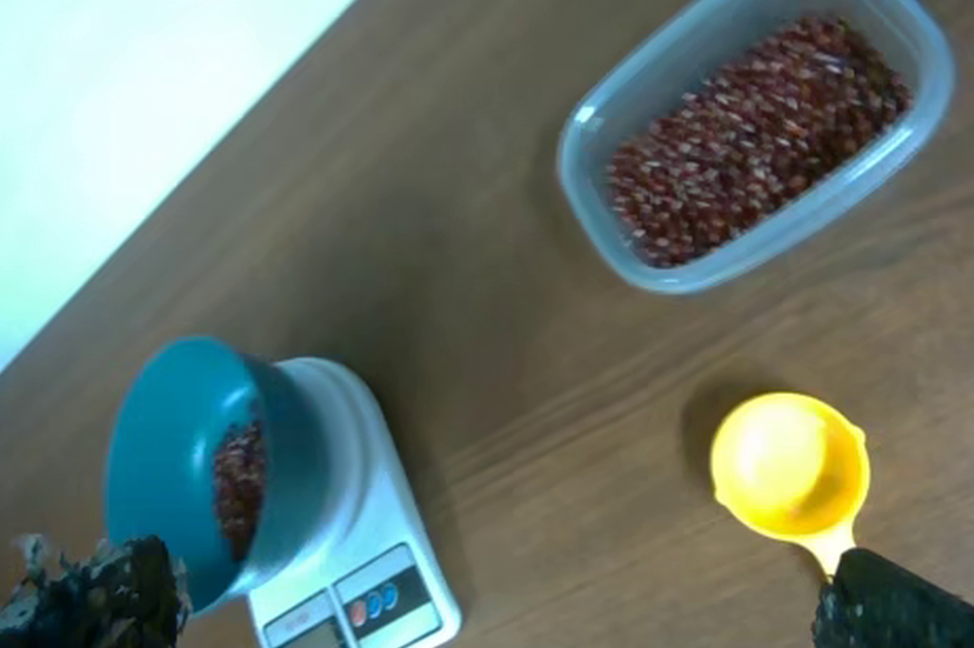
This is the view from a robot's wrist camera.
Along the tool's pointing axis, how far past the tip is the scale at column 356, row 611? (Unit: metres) 0.24 metres more.
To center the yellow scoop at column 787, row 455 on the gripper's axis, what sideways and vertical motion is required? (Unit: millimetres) Shift 130 millimetres to the right and 115 millimetres down.
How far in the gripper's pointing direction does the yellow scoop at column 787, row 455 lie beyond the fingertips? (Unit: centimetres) Something like 19 centimetres.
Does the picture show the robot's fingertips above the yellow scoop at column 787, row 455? No.
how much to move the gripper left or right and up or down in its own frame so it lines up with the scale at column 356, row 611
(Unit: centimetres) The in-plane displacement from the gripper axis to the scale at column 356, row 611 amounts to 10 centimetres to the left and 27 centimetres down.
